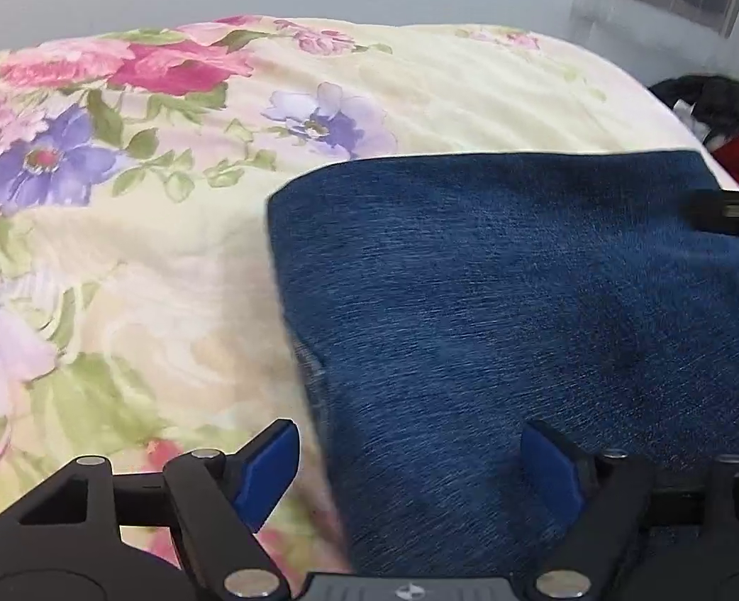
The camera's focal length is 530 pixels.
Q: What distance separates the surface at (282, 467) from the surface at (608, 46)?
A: 208.5 centimeters.
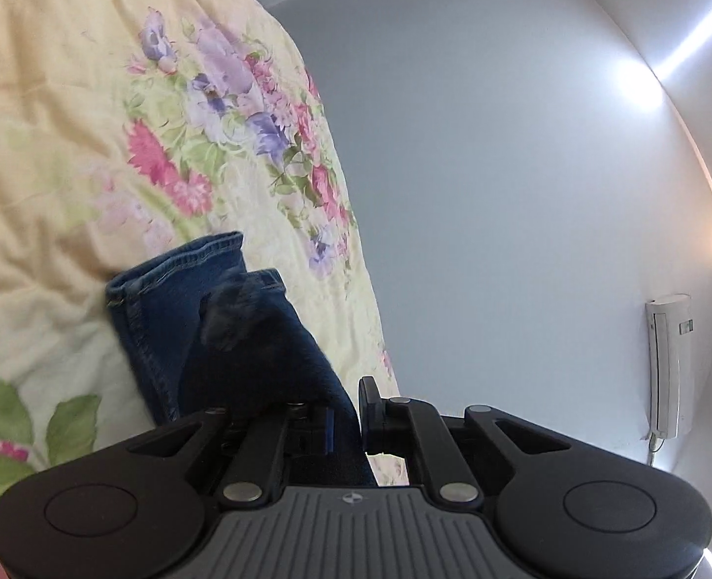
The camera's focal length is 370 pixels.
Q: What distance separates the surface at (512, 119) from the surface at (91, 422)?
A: 208.3 centimeters.
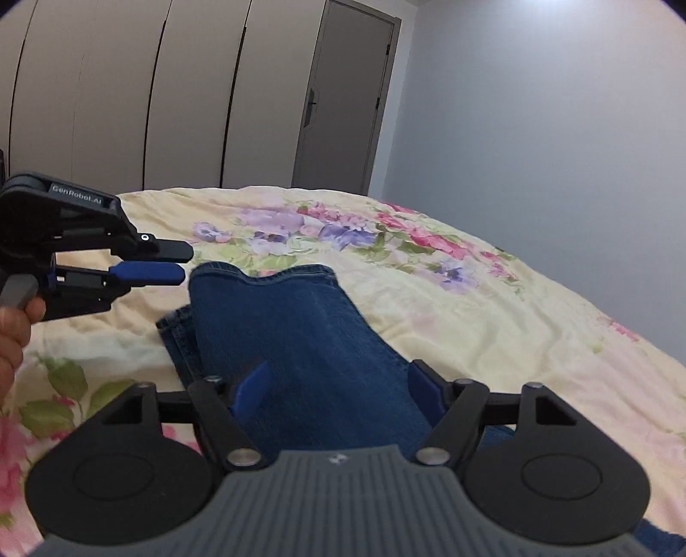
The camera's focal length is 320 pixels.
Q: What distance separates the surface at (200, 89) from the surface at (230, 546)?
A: 167.9 centimeters.
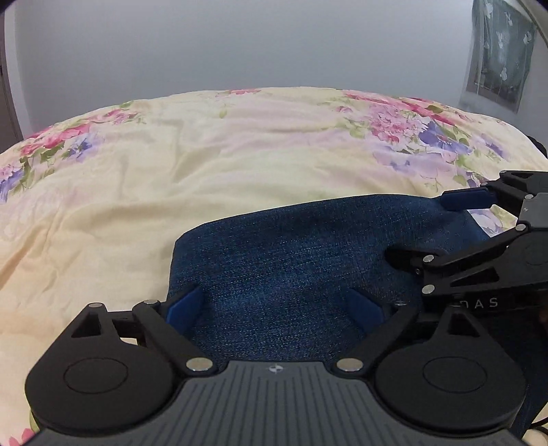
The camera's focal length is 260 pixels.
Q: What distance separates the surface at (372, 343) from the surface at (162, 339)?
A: 6.6 centimeters.
